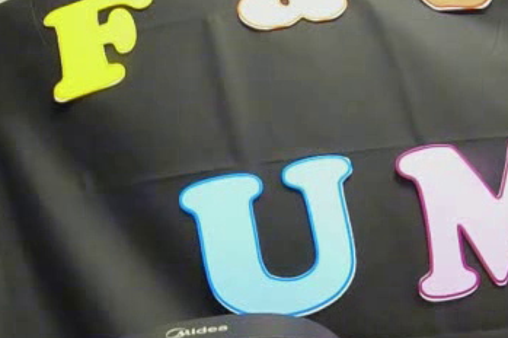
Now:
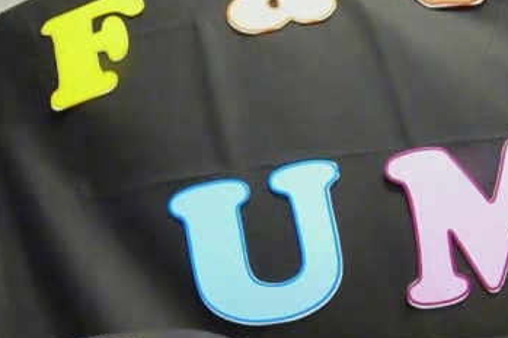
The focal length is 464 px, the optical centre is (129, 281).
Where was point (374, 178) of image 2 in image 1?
[386, 174]
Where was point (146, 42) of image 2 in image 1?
[154, 36]
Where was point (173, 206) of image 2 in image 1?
[184, 200]
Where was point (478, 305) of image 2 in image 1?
[486, 298]
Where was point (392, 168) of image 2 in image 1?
[403, 164]
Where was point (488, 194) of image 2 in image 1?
[495, 190]
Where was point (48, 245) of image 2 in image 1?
[51, 240]
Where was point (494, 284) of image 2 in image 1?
[501, 278]
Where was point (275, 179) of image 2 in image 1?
[288, 174]
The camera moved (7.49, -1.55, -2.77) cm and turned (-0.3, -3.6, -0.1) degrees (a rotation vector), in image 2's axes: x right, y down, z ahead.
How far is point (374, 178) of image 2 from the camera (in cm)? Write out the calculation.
Match in image 1: (386, 174)
Lens distortion: too large to triangulate
Estimated depth ≈ 73.4 cm
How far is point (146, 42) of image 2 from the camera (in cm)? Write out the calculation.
Match in image 1: (154, 36)
Lens distortion: too large to triangulate
Estimated depth ≈ 93.0 cm
